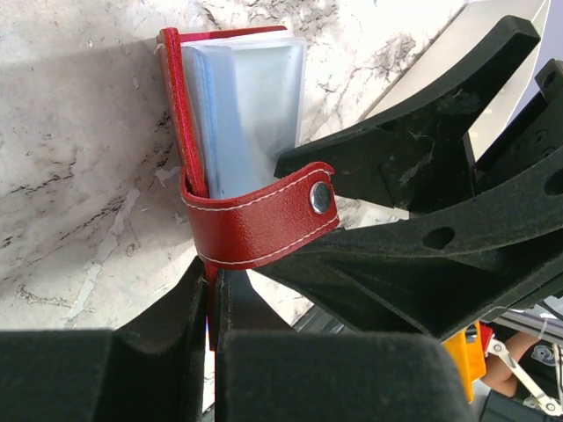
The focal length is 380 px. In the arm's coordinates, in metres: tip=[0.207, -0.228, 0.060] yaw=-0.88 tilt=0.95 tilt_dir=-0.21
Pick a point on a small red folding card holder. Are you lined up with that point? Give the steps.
Small red folding card holder: pixel (251, 228)
Spot straight below the gripper: (139, 230)
Offset right in the image ≈ -0.021 m (as if seen from straight overhead; perspective puts the point's pixel right of the landing spot)
Offset up in the image ≈ 0.029 m
Image right, in the arm's axes = (cos(yaw), sin(yaw)) = (cos(-0.88), sin(-0.88)) = (0.637, -0.771)
Image up, in the arm's axes = (-sin(yaw), cos(yaw)) = (0.771, 0.637)
Move = offset right · image right + offset up · image up = -0.021 · (0.637, -0.771) + 0.029 · (0.771, 0.637) = (0.009, 0.035) m
Goal = tip + move = (0.207, -0.228) + (0.009, 0.035) = (0.216, -0.193) m
Length of the move = √(0.009² + 0.035²) = 0.036 m
Lined up (within 0.02 m)? 0.036 ≥ 0.02, so no
